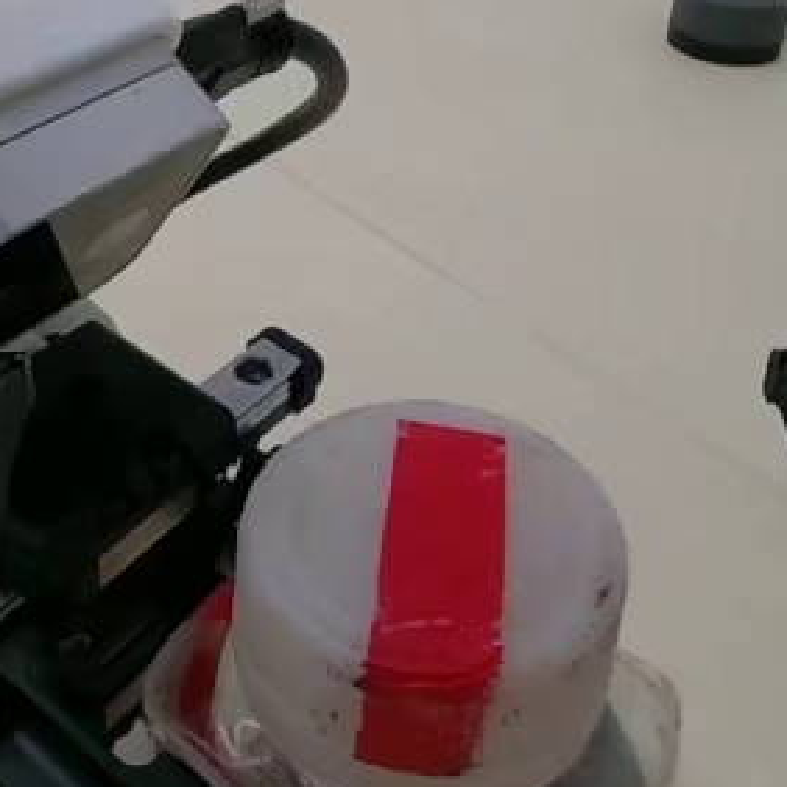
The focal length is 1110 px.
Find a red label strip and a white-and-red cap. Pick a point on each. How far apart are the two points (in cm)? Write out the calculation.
Red label strip: at (436, 620), depth ≈ 10.1 cm
White-and-red cap: at (431, 562), depth ≈ 10.6 cm
Gap in the image plane ≈ 0.4 cm
Depth gap = 10.6 - 10.1 = 0.5 cm
Straight-line distance = √(gap in the image plane² + depth gap²) = √(0.4² + 0.5²) = 0.6 cm
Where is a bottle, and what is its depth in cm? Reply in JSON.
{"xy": [406, 690], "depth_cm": 9.8}
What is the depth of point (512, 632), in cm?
10.1
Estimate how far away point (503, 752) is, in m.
0.105
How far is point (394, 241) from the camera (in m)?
0.454
